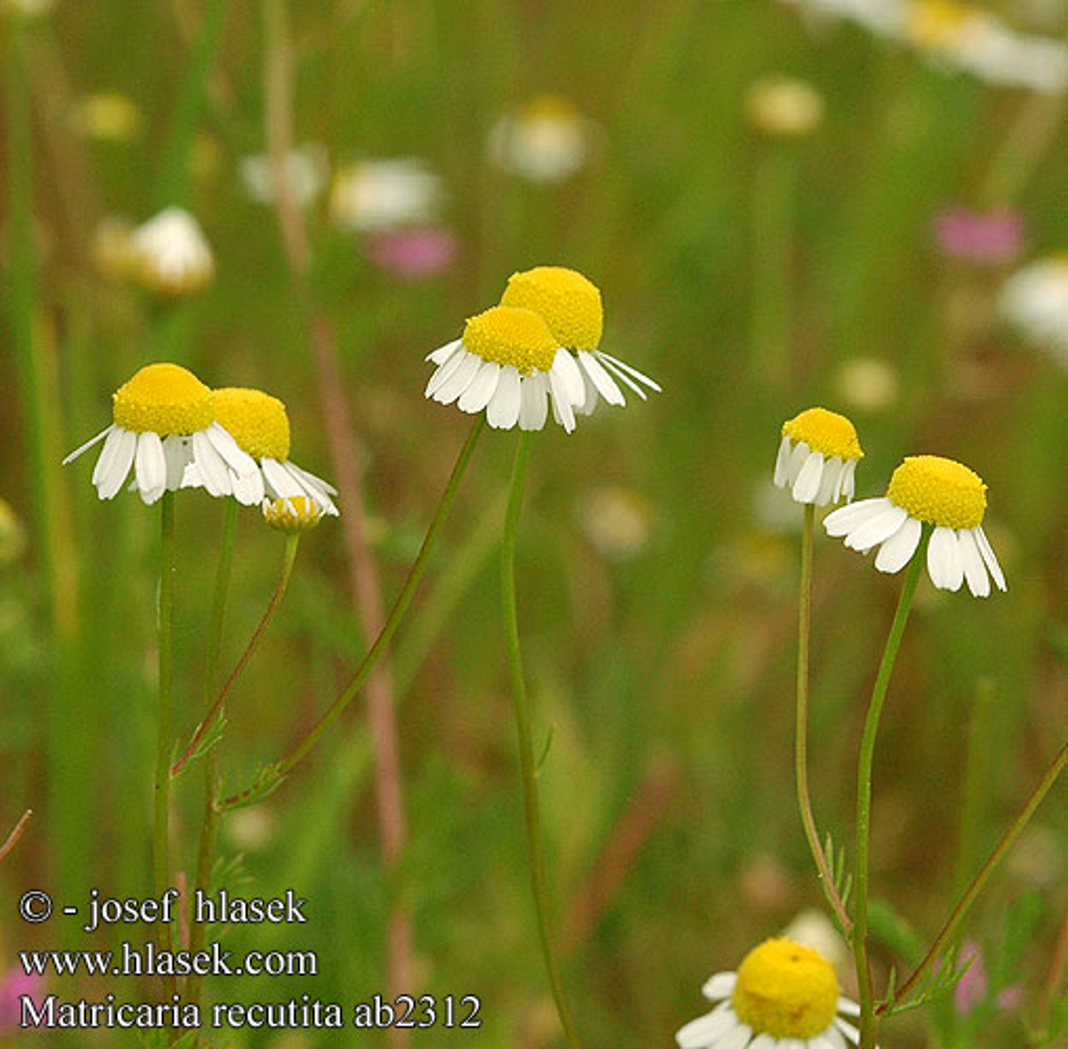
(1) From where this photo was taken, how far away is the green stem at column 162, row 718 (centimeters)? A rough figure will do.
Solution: 19 centimeters
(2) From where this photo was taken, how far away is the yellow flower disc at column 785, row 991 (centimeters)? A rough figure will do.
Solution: 21 centimeters
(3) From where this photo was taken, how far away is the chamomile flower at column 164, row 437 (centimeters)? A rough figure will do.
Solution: 19 centimeters
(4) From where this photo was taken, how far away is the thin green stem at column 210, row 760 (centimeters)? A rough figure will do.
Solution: 20 centimeters
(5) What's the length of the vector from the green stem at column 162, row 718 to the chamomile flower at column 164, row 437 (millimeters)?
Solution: 21 millimeters
